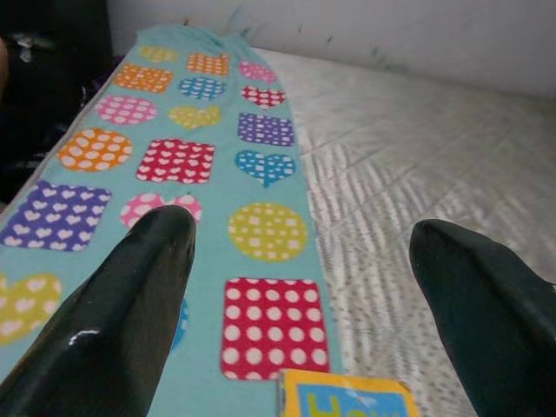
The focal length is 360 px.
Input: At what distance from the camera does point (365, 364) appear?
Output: 43.7 centimetres.
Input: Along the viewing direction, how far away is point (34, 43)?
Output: 90.4 centimetres.
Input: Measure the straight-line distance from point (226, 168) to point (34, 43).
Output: 67.8 centimetres.
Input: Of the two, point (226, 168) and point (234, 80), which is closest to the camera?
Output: Point (226, 168).
